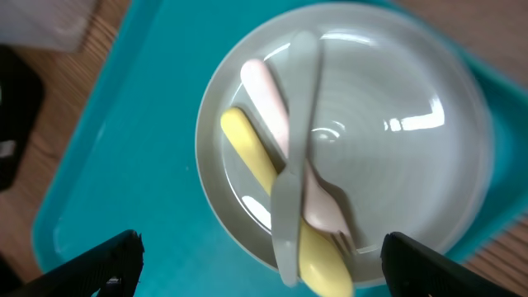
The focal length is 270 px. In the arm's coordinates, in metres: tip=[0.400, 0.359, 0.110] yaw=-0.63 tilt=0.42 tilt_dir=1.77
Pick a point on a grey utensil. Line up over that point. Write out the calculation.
Grey utensil: at (301, 98)
Going straight down, the gripper lands at: (306, 177)
Gap right in the image ≈ -0.006 m
Gap up in the image ≈ 0.054 m
Image right, in the arm's axes = (cos(yaw), sin(yaw)) = (cos(-0.63), sin(-0.63)) = (0.808, -0.589)
Image up, in the arm's axes = (-sin(yaw), cos(yaw)) = (0.589, 0.808)
Move = gap right × image right + gap up × image up = -0.006 × (0.808, -0.589) + 0.054 × (0.589, 0.808) = (0.027, 0.047) m
Target = tip + move = (0.400, 0.359) + (0.027, 0.047) = (0.427, 0.406) m
Length of the move = √(0.027² + 0.047²) = 0.054 m
Lined up before moving (within 0.02 m)? 0.054 ≥ 0.02, so no
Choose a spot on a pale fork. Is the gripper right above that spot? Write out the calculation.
Pale fork: at (268, 98)
Going straight down, the gripper lands at: (306, 177)
Gap right in the image ≈ -0.029 m
Gap up in the image ≈ 0.054 m
Image right, in the arm's axes = (cos(yaw), sin(yaw)) = (cos(-0.63), sin(-0.63)) = (0.808, -0.589)
Image up, in the arm's axes = (-sin(yaw), cos(yaw)) = (0.589, 0.808)
Move = gap right × image right + gap up × image up = -0.029 × (0.808, -0.589) + 0.054 × (0.589, 0.808) = (0.008, 0.061) m
Target = tip + move = (0.400, 0.359) + (0.008, 0.061) = (0.408, 0.420) m
Length of the move = √(0.008² + 0.061²) = 0.062 m
Lined up (within 0.02 m)? 0.062 ≥ 0.02, so no
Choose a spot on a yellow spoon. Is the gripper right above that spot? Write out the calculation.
Yellow spoon: at (248, 157)
Going straight down, the gripper lands at: (306, 177)
Gap right in the image ≈ -0.043 m
Gap up in the image ≈ 0.011 m
Image right, in the arm's axes = (cos(yaw), sin(yaw)) = (cos(-0.63), sin(-0.63)) = (0.808, -0.589)
Image up, in the arm's axes = (-sin(yaw), cos(yaw)) = (0.589, 0.808)
Move = gap right × image right + gap up × image up = -0.043 × (0.808, -0.589) + 0.011 × (0.589, 0.808) = (-0.028, 0.034) m
Target = tip + move = (0.400, 0.359) + (-0.028, 0.034) = (0.372, 0.393) m
Length of the move = √((-0.028)² + 0.034²) = 0.044 m
Lined up (within 0.02 m)? 0.044 ≥ 0.02, so no
